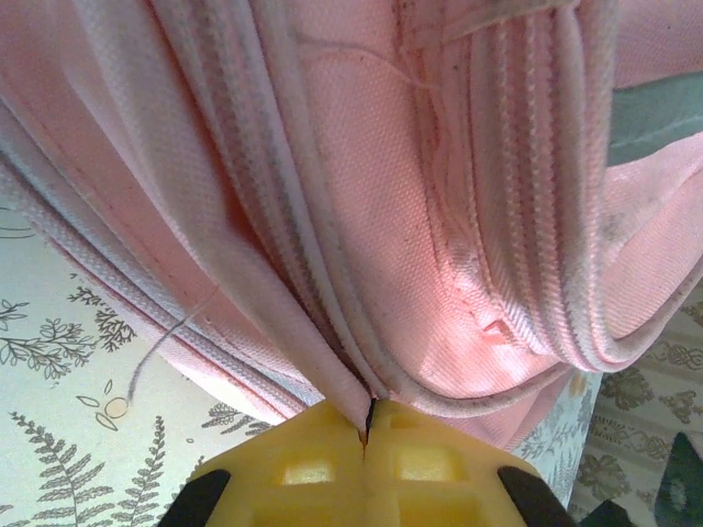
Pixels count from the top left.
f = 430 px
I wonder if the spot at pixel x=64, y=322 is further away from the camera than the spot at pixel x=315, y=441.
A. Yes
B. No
A. Yes
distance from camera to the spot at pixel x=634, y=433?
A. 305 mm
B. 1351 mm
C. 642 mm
C. 642 mm
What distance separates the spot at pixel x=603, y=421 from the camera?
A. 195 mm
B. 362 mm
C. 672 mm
C. 672 mm
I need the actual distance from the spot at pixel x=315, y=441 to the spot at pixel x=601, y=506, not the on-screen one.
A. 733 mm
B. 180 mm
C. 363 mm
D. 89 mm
B. 180 mm
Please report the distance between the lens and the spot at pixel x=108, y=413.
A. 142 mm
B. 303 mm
A. 142 mm
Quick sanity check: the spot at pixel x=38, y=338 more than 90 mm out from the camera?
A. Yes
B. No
A. Yes
